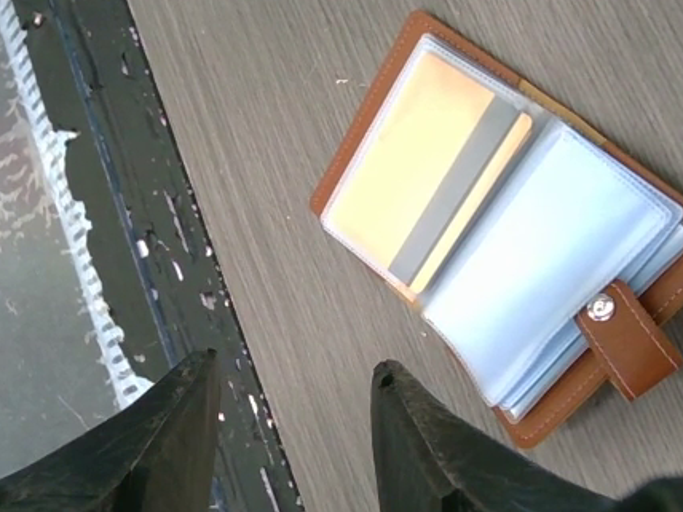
Find the distance between the spot at (78, 177) and the camera. Use cm. Format: JSON
Answer: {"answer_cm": 44.8}
What depth would a depth sensor at the camera report for the spot at (503, 268)? Use cm. Format: JSON
Answer: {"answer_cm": 26.9}
When you look at this picture and think about how far things are from the camera, which would you say is nearer, the spot at (615, 112) or the spot at (331, 88)? Format: JSON
Answer: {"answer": "spot at (615, 112)"}
